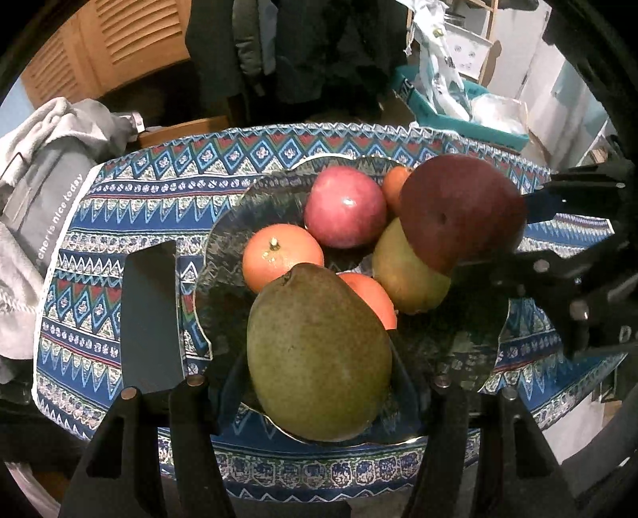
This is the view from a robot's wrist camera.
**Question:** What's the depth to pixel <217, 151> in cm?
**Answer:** about 26.8 cm

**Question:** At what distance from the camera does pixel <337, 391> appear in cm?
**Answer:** about 7.0 cm

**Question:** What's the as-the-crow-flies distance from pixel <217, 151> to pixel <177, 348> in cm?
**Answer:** about 23.7 cm

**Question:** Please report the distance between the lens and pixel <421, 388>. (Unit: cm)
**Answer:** about 7.1 cm

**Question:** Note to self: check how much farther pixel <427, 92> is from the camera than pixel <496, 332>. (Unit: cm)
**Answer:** about 27.8 cm

